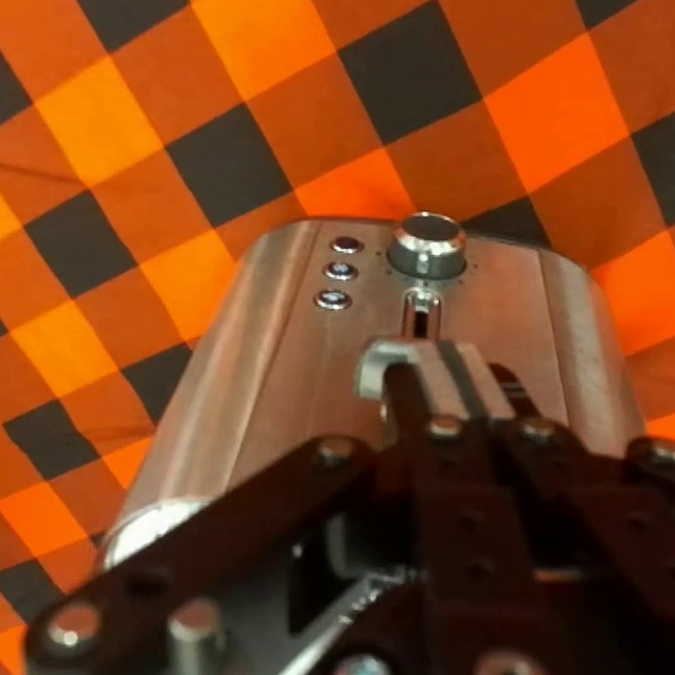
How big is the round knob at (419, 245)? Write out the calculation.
Actual size ≈ 2.4 cm
Opposite edges: (390, 245), (464, 245)
Apparent size = 464 - 390 = 74 px
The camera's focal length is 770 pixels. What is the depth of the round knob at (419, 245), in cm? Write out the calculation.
Distance from the camera = focal length × actual size / apparent size = 770 × 2.4 / 74 = 25.0 cm
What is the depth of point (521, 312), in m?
0.241
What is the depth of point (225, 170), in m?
0.315
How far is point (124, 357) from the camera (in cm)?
36.9
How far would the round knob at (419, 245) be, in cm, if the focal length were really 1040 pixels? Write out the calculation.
Distance from the camera = focal length × actual size / apparent size = 1040 × 2.4 / 74 = 33.7 cm
